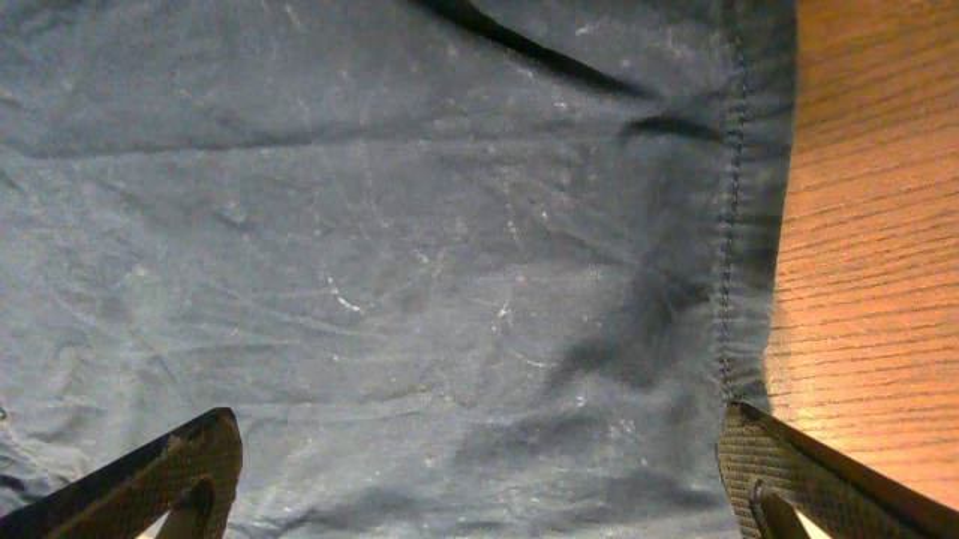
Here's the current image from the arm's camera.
How much does the wrist need to advance for the fingertips to be even with the fabric at (391,217)?

Still 88 mm.

Tell me if the tool tip is pointed at the fabric at (391,217) with no more than 10 mm of miss.

No.

